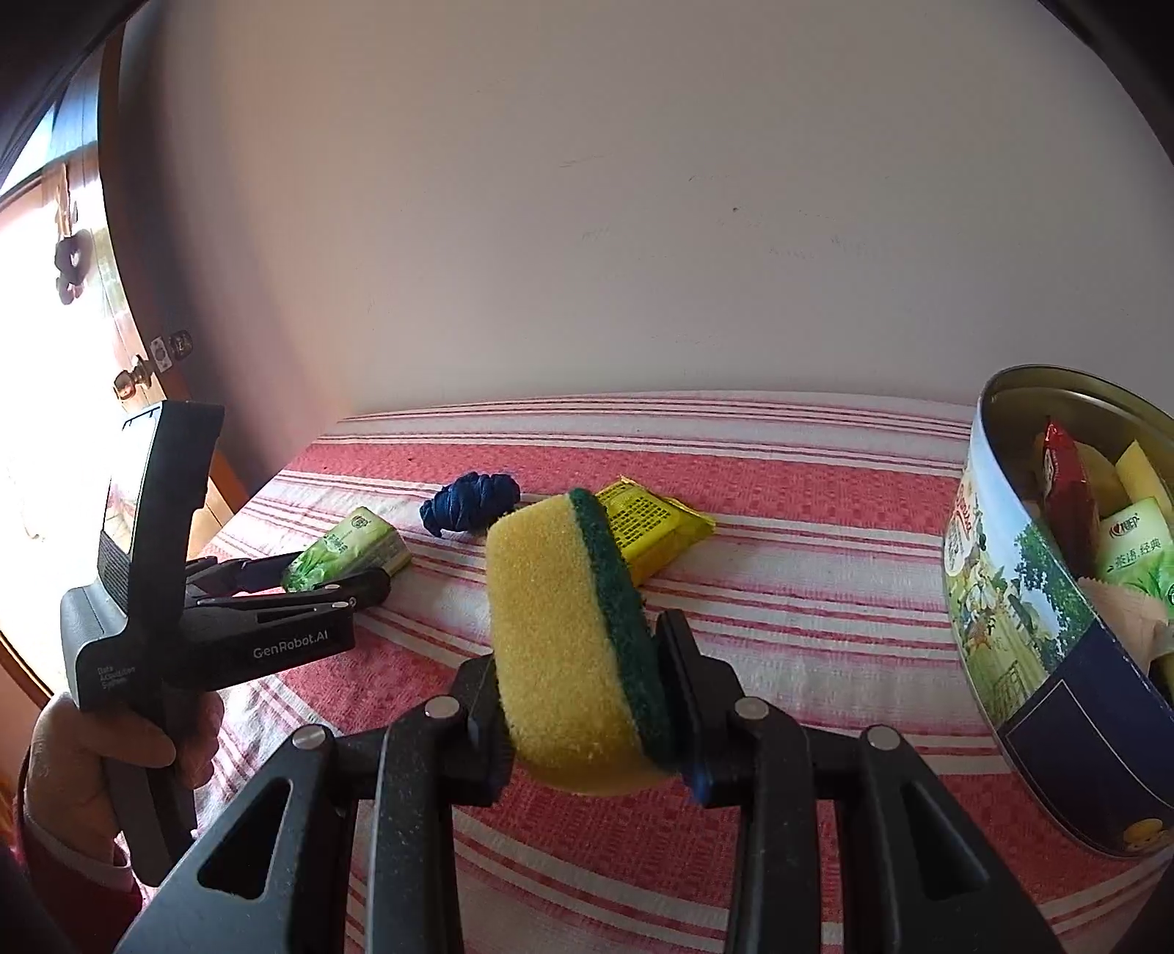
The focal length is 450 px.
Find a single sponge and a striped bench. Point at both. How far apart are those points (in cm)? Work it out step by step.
Single sponge: at (566, 639), depth ≈ 8.1 cm
Striped bench: at (808, 573), depth ≈ 17.2 cm
Difference in the image plane ≈ 9.6 cm
Depth difference = 17.2 - 8.1 = 9.1 cm
Straight-line distance = √(difference in the image plane² + depth difference²) = √(9.6² + 9.1²) = 13.2 cm
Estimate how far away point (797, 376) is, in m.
0.29
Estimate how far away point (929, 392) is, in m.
0.25
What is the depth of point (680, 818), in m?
0.11
